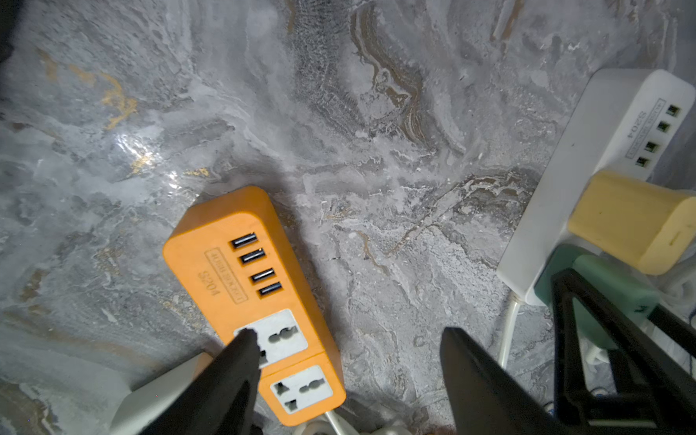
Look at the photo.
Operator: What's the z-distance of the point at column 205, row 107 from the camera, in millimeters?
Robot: 130mm
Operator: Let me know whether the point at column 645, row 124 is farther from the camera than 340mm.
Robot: No
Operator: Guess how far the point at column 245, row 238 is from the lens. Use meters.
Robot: 0.134m
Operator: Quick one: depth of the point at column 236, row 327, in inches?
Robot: 6.1in
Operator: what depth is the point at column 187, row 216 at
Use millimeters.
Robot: 140mm
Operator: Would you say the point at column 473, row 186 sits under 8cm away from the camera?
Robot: No
